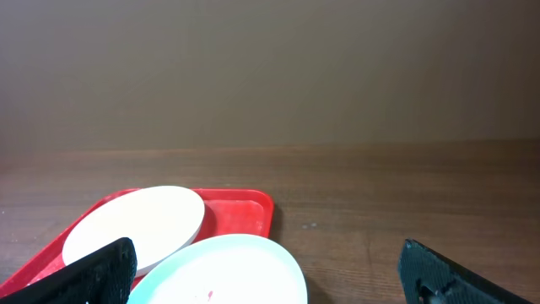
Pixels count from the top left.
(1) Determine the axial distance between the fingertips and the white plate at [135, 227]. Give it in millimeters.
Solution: 237
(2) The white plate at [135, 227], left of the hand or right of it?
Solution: left
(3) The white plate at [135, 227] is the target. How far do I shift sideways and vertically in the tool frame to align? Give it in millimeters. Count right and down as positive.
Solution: (-192, 192)
